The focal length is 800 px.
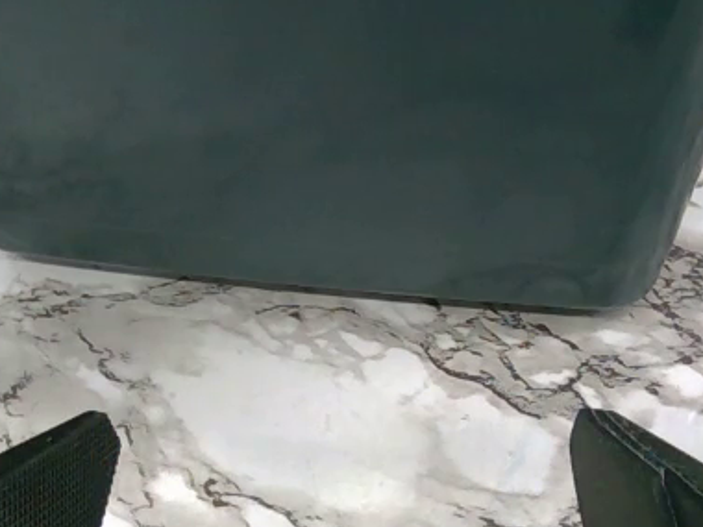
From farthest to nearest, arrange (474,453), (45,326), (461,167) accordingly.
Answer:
(45,326)
(474,453)
(461,167)

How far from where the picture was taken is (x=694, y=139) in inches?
6.16

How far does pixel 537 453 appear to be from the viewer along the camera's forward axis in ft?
0.653

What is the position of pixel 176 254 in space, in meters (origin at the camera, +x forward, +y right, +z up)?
(0.237, -0.051, 0.002)

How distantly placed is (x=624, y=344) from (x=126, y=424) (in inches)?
5.49

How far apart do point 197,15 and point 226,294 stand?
4.22 inches

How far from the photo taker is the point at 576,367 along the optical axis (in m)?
0.212

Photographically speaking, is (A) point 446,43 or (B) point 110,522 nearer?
(A) point 446,43

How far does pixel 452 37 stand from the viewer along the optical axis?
0.145 metres

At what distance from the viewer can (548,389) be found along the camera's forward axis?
209 mm

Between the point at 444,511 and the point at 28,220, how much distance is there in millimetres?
146

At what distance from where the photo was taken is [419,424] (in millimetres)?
210

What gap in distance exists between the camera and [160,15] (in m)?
0.157

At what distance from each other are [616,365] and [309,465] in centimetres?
8.6

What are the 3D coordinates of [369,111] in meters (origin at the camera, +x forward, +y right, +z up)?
(0.166, 0.004, 0.031)

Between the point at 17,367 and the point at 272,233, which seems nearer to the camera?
the point at 272,233

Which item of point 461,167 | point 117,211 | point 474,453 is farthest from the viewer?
point 117,211

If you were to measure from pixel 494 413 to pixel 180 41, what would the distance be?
0.118 m

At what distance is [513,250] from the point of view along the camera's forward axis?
195 millimetres

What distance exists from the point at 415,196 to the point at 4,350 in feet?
0.467

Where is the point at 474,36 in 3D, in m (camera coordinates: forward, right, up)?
(0.143, 0.022, 0.040)

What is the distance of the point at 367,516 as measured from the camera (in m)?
0.197
